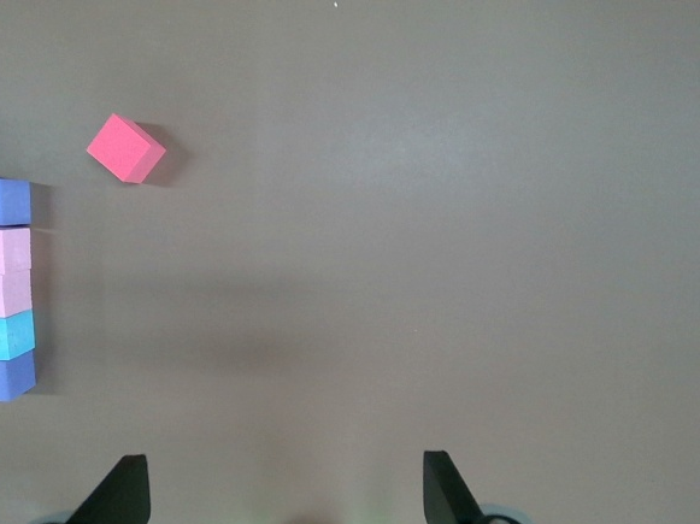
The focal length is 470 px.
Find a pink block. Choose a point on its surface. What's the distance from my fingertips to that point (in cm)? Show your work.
Where the fingertips would meet: at (286, 460), depth ≈ 16.4 cm
Pink block: at (123, 147), depth ≈ 58.2 cm
Ahead = object depth - fingertip depth = 58.2 - 16.4 = 41.8 cm
Right of the fingertips ≈ -23.2 cm
Down from the fingertips ≈ -24.0 cm
Total distance = sqrt(ahead^2 + right^2 + down^2) = sqrt(41.8^2 + (-23.2)^2 + (-24.0)^2) = 53.5 cm
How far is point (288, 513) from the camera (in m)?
0.742
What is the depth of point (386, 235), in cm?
65.8
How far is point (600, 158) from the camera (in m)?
0.631
